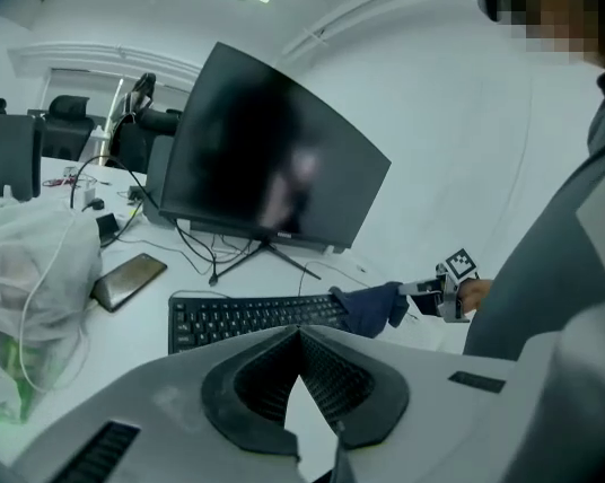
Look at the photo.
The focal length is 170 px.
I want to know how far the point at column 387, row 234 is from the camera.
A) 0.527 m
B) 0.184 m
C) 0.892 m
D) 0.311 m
C
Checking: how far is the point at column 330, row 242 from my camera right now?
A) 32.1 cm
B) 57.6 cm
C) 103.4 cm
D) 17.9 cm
B
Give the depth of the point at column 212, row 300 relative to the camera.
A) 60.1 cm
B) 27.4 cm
B
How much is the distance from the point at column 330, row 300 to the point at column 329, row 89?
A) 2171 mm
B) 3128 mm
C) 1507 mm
A
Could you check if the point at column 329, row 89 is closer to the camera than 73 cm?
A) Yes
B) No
B
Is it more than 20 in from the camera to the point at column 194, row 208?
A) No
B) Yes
A
